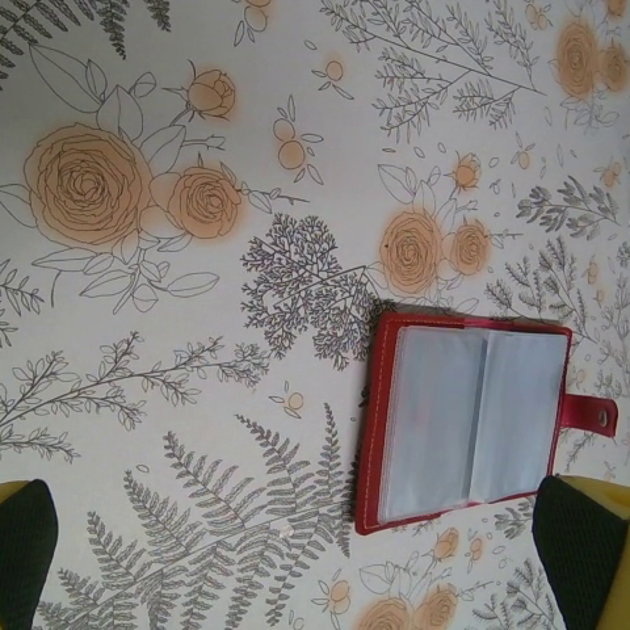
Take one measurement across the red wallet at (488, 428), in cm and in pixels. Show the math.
Real size ≈ 9.9 cm
Edges: (484, 502), (496, 320)
Size in the image = √((496 − 484)² + (502 − 320)²) = 182 px
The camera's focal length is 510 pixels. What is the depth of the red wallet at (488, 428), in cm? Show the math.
Distance from the camera = focal length × real size / size in the image = 510 × 9.9 / 182 = 27.7 cm
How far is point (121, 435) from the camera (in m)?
0.182
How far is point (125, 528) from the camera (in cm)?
18.6
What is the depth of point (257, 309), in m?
0.206
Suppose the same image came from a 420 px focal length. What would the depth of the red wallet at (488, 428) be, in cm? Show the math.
Distance from the camera = focal length × real size / size in the image = 420 × 9.9 / 182 = 22.8 cm
